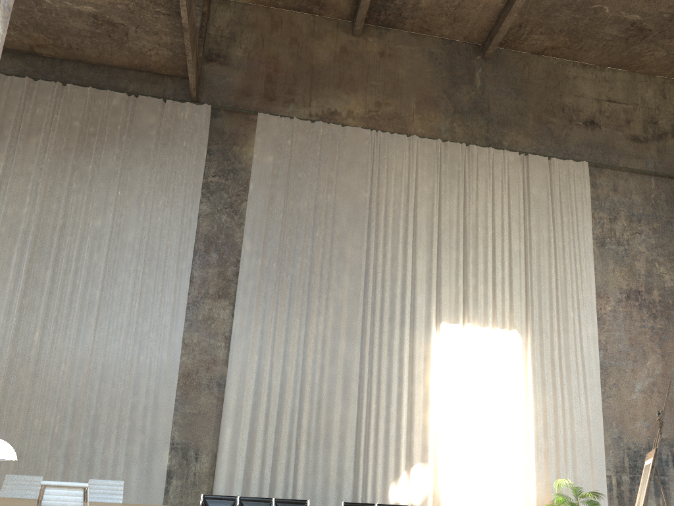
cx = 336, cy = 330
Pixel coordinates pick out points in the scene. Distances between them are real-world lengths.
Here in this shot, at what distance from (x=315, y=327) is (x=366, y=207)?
9.37ft

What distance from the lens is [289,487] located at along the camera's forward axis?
34.9 feet

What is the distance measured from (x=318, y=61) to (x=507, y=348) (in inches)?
302

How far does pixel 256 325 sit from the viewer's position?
37.0ft

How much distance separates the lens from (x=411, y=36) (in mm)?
13710

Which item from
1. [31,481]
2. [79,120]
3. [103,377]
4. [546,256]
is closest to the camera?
[31,481]

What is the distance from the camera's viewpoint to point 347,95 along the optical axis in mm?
13025

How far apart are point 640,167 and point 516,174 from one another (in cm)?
337

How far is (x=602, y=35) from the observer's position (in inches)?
531

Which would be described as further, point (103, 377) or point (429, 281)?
point (429, 281)

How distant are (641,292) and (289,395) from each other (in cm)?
832

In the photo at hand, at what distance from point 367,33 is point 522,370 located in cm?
850

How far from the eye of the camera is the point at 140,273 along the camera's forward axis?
36.4ft

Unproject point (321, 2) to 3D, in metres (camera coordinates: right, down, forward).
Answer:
(-0.35, -7.40, 13.02)

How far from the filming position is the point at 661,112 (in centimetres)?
1443

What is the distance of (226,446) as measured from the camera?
10.6 m

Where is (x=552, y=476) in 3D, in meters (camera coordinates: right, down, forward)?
(4.30, 2.88, 11.53)

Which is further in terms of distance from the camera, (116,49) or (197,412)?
(116,49)

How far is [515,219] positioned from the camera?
12.8m

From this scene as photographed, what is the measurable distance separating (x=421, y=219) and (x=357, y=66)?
157 inches

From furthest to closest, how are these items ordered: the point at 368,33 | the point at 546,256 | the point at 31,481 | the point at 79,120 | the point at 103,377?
the point at 368,33 > the point at 546,256 > the point at 79,120 > the point at 103,377 > the point at 31,481

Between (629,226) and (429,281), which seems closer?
(429,281)

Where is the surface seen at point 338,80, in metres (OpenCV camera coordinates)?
(0.04, -5.66, 13.09)
